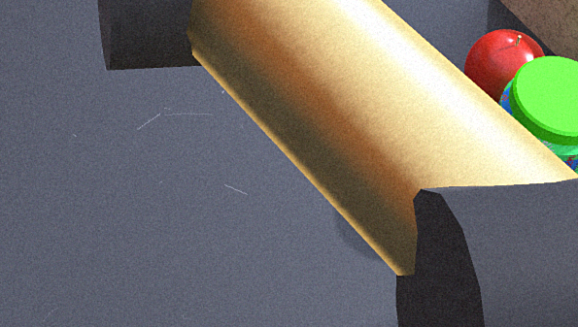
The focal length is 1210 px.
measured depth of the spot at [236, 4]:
517 mm
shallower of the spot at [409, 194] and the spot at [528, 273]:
The spot at [528, 273]
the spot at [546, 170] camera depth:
440 mm
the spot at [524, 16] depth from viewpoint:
1014 mm
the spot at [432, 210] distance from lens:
426 mm
